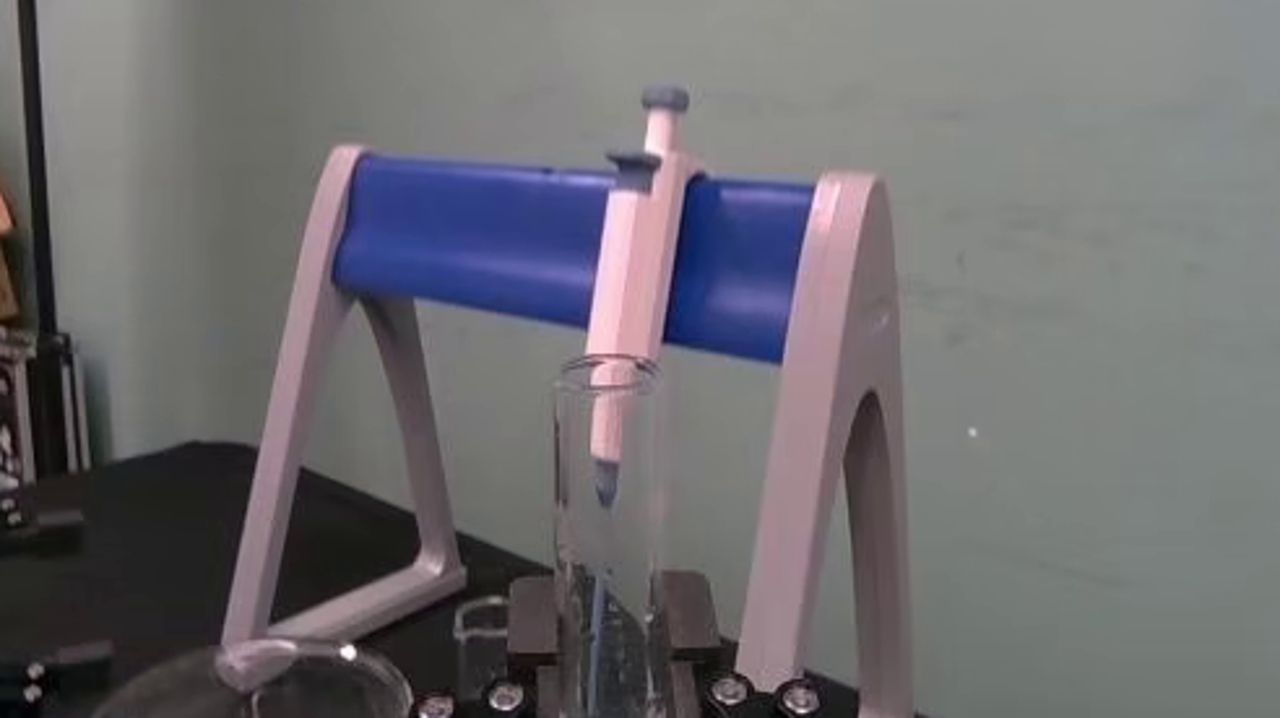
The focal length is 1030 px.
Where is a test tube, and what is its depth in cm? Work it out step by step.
Position in the image: (610, 508)
Endpoints: (558, 586), (656, 586)
Size in pixels = 656 - 558 = 98 px
True size ≈ 1.5 cm
Distance = focal length · true size / size in pixels = 1030 · 1.5 / 98 = 15.8 cm
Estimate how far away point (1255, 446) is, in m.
0.632
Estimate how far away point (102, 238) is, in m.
1.640
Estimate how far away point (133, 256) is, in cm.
158.0
